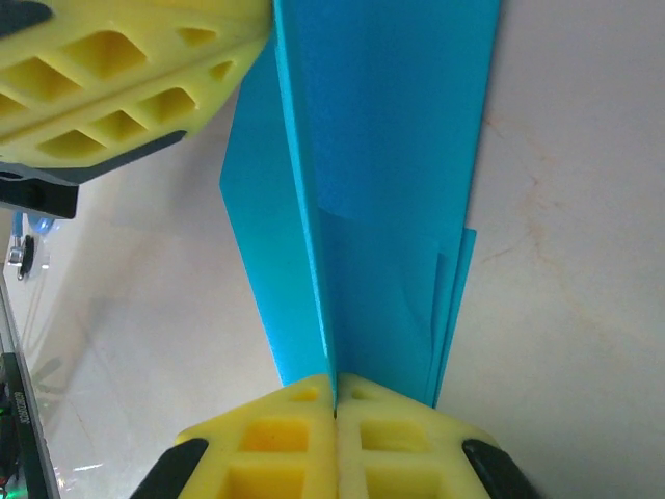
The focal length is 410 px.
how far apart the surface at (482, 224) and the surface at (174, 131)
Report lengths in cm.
7.2
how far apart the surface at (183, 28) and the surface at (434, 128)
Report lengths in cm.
5.5
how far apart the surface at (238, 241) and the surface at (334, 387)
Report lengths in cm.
7.8
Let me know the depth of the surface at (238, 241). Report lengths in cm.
14.5
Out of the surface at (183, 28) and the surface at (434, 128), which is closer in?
surface at (183, 28)
